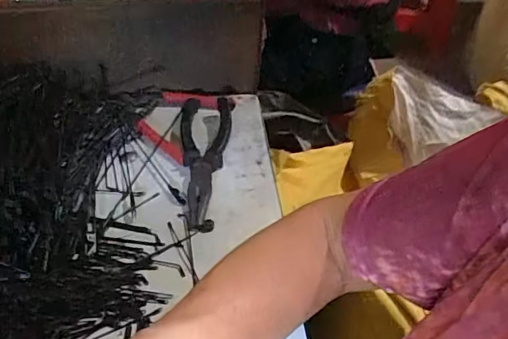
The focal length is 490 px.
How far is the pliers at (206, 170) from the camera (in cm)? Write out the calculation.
Edge pixels: (216, 98), (210, 231)
Real size across the line of sight ~ 13.8 cm
Apparent size = sqrt((216 - 210)**2 + (231 - 98)**2) = 133 px
Depth = focal length * real size / apparent size = 490 * 13.8 / 133 = 50.8 cm
